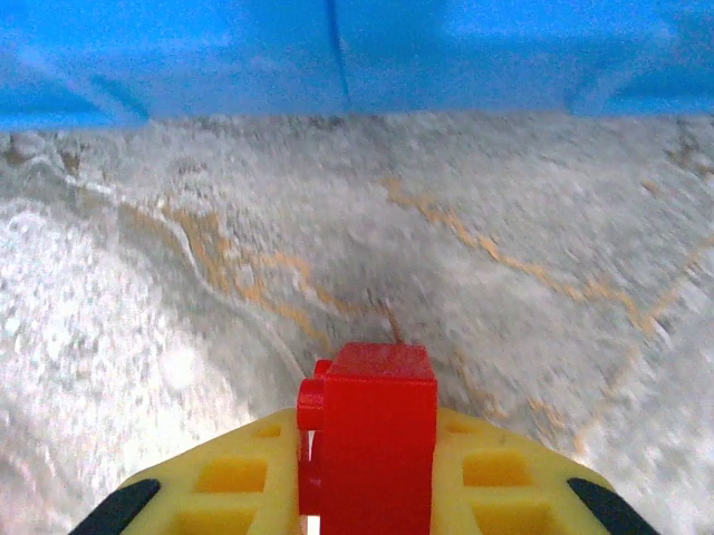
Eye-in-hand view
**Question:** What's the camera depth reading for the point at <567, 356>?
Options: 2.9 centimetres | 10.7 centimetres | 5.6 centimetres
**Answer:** 10.7 centimetres

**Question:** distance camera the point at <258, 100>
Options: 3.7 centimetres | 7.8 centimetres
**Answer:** 7.8 centimetres

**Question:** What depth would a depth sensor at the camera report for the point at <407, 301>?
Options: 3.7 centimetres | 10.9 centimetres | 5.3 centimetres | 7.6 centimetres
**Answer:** 10.9 centimetres

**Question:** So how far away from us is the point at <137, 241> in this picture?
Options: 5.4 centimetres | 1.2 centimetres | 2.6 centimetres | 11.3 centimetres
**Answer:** 11.3 centimetres

